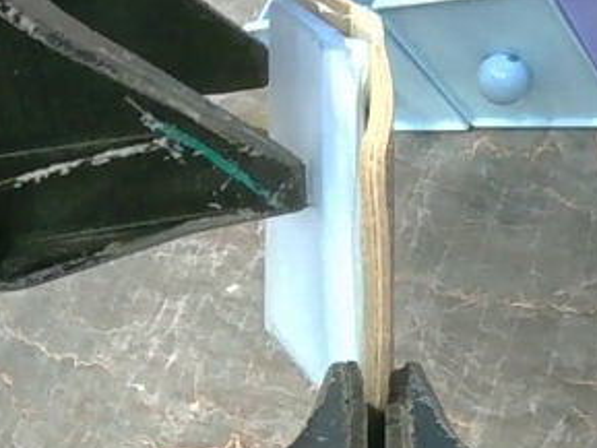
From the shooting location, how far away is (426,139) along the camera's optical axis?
394 mm

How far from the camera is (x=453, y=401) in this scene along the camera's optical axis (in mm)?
312

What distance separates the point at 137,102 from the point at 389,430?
109mm

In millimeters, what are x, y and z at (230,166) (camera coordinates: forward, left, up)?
(206, 15, 13)

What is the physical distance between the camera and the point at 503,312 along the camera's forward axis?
31.9 centimetres

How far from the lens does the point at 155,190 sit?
20.6 centimetres

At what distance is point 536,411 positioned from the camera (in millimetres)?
289

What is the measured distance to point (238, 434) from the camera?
14.68 inches

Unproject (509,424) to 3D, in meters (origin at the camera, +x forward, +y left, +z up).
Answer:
(0.293, -0.072, -0.068)

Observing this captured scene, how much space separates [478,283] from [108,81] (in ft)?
0.605

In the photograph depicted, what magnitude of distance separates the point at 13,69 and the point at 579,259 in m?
0.203

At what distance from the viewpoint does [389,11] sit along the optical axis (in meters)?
0.327

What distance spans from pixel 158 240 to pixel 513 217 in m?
0.171

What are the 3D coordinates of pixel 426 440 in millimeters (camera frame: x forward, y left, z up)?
(104, -15, -26)

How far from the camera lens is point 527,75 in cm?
32.1

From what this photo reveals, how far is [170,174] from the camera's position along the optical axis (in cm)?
20.5

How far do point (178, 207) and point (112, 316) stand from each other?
0.930 ft
